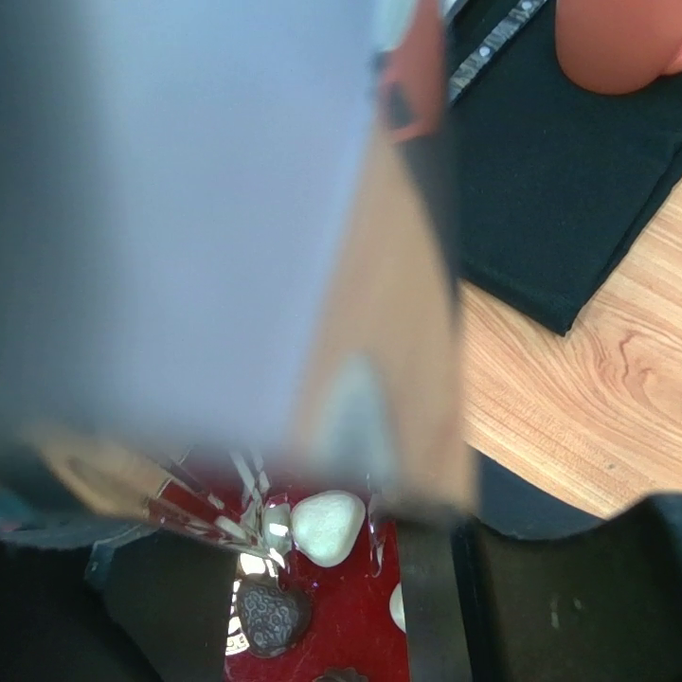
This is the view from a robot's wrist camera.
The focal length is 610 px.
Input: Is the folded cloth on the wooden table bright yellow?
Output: No, it's black.
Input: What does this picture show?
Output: A close view from a gripper, with a large blurry shiny object blocking much of the scene, white and dark brown pieces on a red surface below, and a folded black cloth on a wooden table to the right.
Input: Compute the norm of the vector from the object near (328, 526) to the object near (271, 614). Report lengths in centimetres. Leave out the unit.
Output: 4.1
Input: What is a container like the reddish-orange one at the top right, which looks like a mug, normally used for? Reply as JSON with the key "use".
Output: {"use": "holding drinks"}
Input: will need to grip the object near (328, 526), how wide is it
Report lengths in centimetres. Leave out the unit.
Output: 3.0
